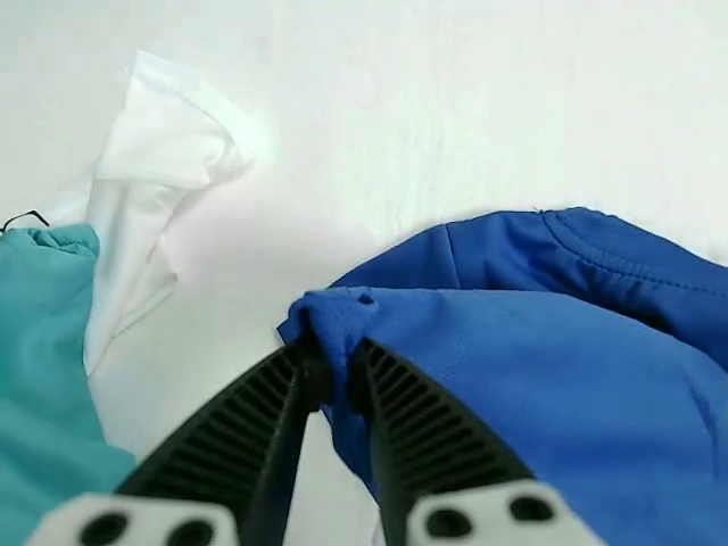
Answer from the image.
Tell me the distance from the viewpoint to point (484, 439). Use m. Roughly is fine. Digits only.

0.09

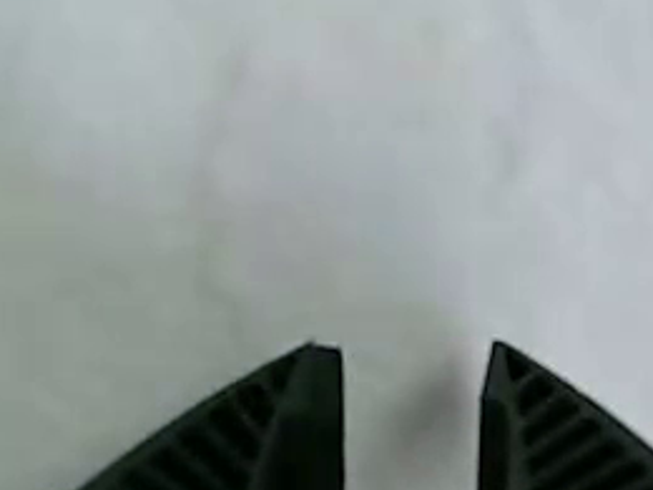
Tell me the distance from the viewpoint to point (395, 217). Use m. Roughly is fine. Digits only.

0.14

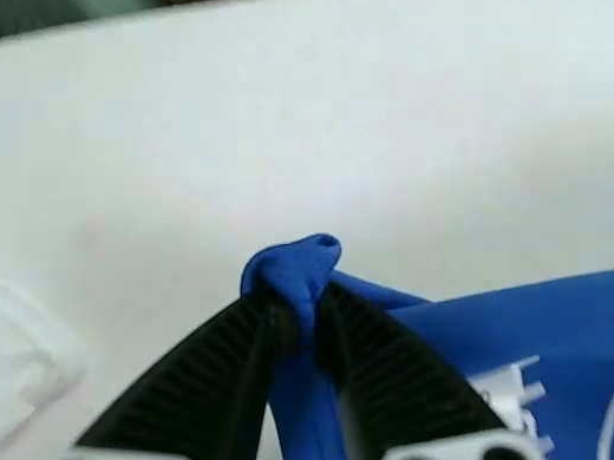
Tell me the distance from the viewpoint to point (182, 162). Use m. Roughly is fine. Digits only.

0.32

